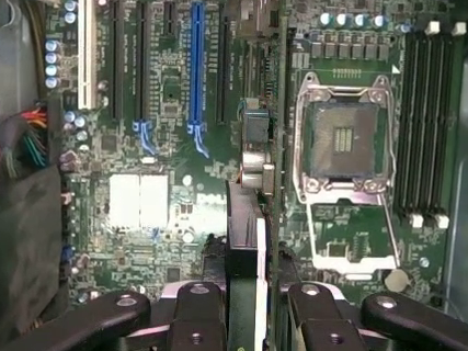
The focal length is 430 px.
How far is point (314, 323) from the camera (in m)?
0.089
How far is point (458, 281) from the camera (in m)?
0.333
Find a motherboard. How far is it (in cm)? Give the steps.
Position in the image: (162, 85)
Endpoints: (64, 125), (455, 117)
Span in pixels = √((455 - 64)² + (125 - 117)²) = 391 px
Actual span ≈ 30.3 cm
Distance from the camera = focal length · actual span / span in pixels = 430 · 30.3 / 391 = 33.3 cm
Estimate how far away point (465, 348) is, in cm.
8.2
